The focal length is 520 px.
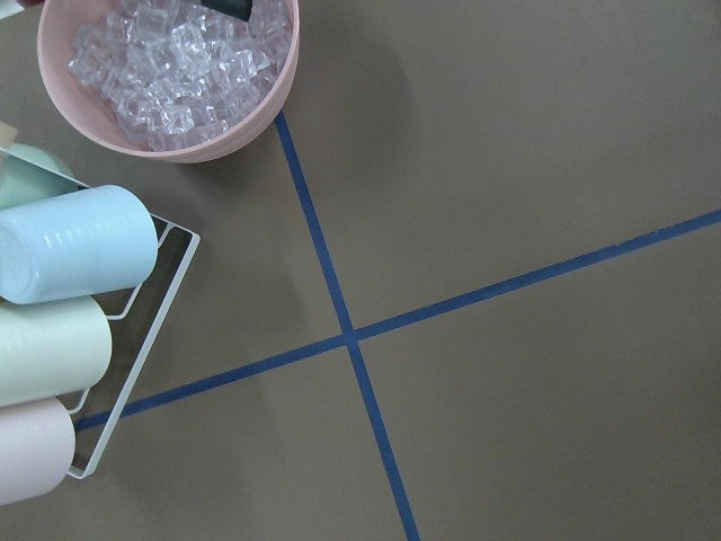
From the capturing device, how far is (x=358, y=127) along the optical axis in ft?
1.519

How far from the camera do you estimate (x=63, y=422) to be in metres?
0.354

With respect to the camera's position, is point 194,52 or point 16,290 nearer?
point 16,290

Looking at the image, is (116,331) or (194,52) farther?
(116,331)

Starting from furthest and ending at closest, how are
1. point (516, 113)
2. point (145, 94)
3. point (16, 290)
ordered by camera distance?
point (516, 113) → point (145, 94) → point (16, 290)

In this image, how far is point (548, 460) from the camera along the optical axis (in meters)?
0.421

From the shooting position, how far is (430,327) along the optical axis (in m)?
0.439

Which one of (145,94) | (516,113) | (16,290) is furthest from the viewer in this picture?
(516,113)

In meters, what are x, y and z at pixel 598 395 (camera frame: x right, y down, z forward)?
(0.192, 0.098, 0.424)

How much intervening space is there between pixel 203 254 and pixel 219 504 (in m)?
0.211

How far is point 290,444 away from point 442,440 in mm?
126

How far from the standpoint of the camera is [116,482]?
1.453 feet

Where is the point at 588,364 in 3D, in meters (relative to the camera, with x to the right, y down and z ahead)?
(0.185, 0.074, 0.427)

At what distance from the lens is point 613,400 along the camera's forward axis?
422mm

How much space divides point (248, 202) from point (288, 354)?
0.138m

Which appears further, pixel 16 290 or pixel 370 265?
pixel 370 265

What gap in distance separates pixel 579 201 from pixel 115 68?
0.398 metres

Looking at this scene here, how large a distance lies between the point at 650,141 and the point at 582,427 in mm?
246

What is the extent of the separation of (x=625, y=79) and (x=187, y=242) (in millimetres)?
405

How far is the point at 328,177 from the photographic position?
0.460m

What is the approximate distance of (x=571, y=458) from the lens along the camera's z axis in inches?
16.52

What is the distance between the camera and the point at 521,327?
17.09 inches

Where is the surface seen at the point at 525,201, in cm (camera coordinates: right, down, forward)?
(14.0, -6.2, 44.5)
